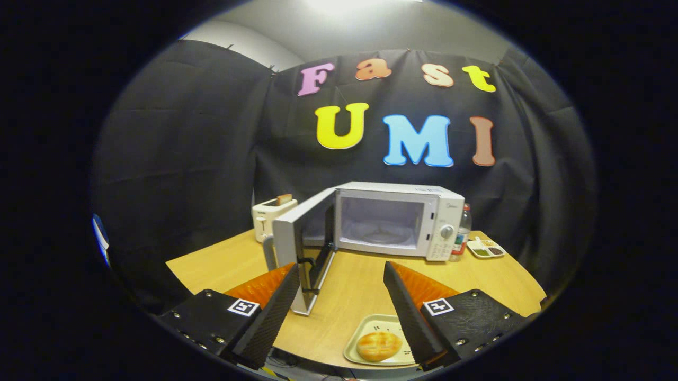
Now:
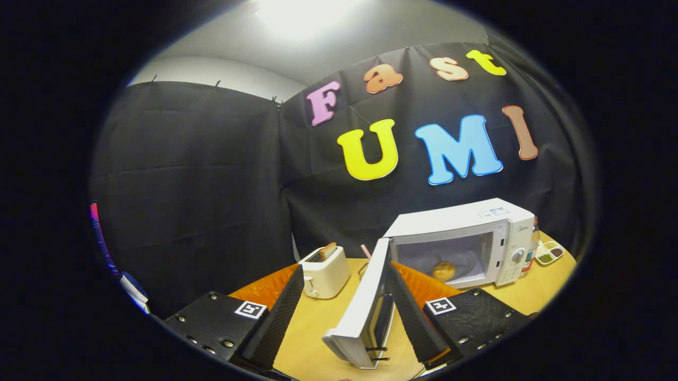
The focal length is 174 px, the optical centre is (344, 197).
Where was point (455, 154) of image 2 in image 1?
[413, 143]
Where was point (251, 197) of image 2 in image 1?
[225, 149]
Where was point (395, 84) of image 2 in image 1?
[382, 77]
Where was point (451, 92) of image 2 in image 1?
[428, 94]
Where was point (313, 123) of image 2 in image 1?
[299, 93]
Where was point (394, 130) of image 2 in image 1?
[366, 113]
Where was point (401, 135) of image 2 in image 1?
[371, 118]
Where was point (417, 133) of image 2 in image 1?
[385, 119]
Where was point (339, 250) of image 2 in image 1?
[293, 201]
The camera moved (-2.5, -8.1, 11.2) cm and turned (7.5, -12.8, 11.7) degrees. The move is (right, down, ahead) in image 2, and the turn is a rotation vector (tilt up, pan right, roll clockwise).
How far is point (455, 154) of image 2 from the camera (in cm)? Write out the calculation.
In image 1: (413, 143)
Lens distortion: too large to triangulate
Depth by eye ≈ 60.0 cm
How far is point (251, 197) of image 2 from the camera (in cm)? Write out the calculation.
In image 1: (225, 149)
Lens distortion: too large to triangulate
Depth by eye ≈ 84.4 cm
